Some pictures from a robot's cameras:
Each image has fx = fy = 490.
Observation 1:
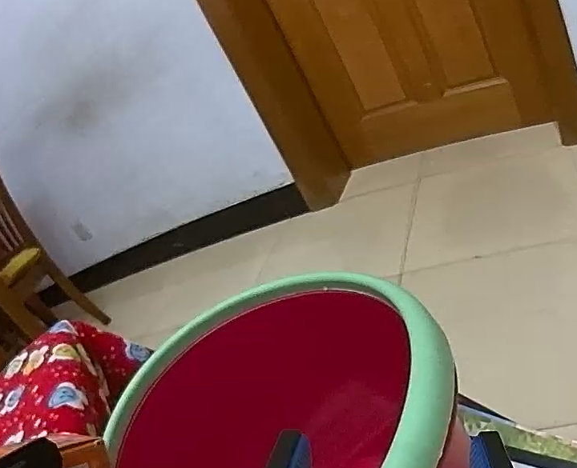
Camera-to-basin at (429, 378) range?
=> 0.19 m
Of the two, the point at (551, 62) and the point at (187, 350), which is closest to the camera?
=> The point at (187, 350)
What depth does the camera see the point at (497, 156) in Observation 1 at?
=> 1.45 m
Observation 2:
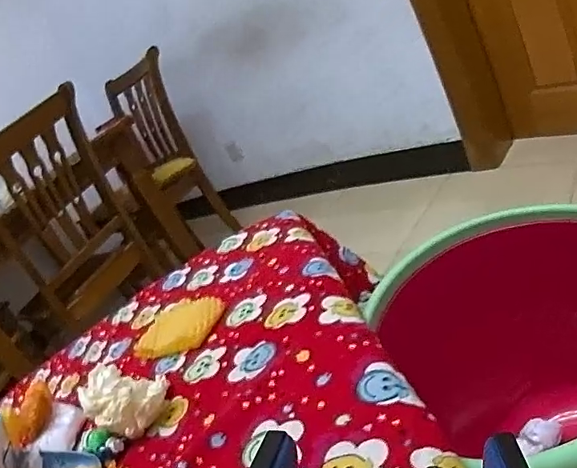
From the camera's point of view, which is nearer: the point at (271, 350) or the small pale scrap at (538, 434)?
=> The point at (271, 350)
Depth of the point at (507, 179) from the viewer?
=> 1.53 m
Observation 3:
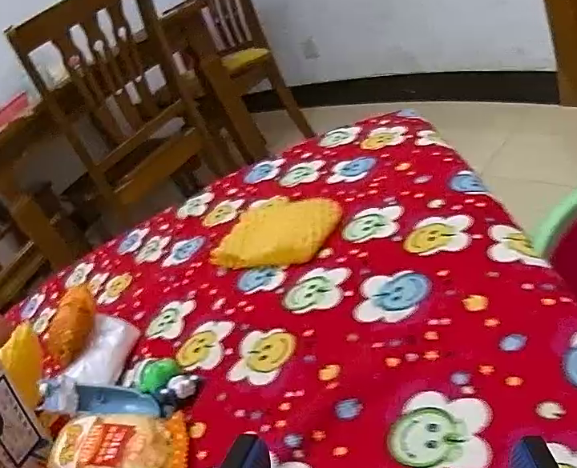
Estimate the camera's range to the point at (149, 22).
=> 1.21 m
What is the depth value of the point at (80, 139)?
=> 1.21 m
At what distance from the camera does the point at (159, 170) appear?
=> 1.33 m
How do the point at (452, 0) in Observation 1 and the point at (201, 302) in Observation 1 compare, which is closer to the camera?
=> The point at (452, 0) in Observation 1
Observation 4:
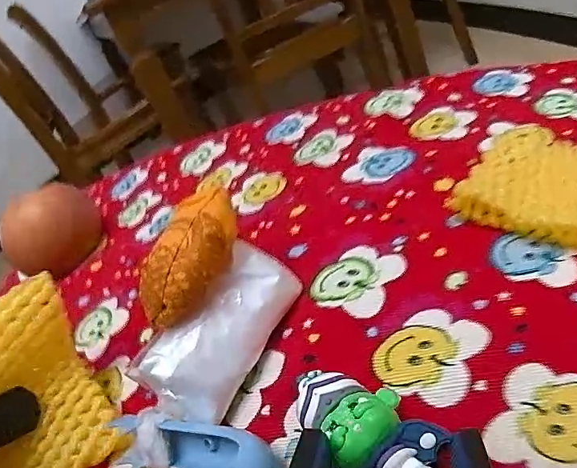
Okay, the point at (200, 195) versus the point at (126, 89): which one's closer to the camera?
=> The point at (200, 195)
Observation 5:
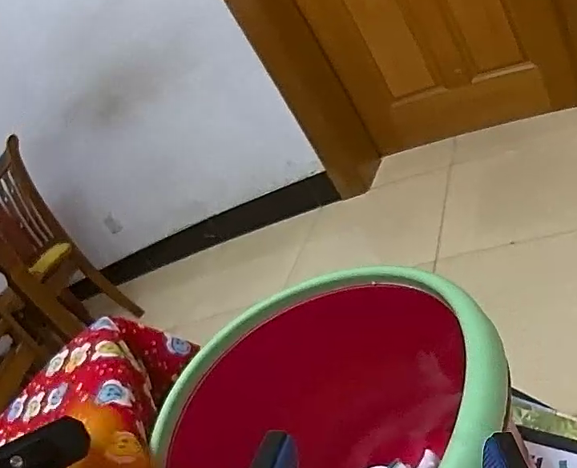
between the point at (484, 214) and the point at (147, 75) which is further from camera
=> The point at (147, 75)
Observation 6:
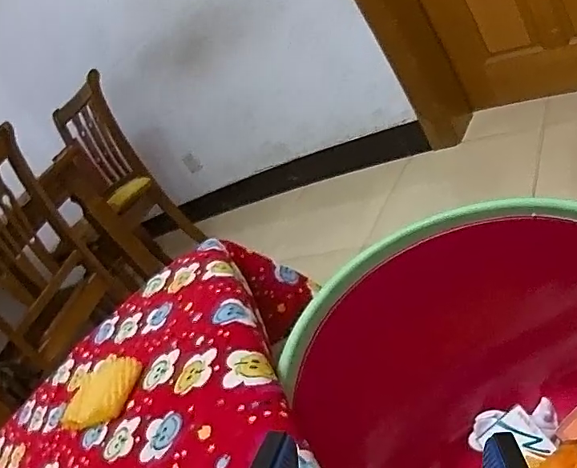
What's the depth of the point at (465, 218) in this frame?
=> 0.32 m
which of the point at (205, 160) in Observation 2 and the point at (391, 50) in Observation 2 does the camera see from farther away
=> The point at (205, 160) in Observation 2
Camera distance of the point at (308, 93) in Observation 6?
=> 1.77 m
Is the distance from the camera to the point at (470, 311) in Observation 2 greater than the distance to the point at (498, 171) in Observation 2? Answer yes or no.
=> No
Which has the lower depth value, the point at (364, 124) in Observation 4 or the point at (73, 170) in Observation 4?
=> The point at (364, 124) in Observation 4
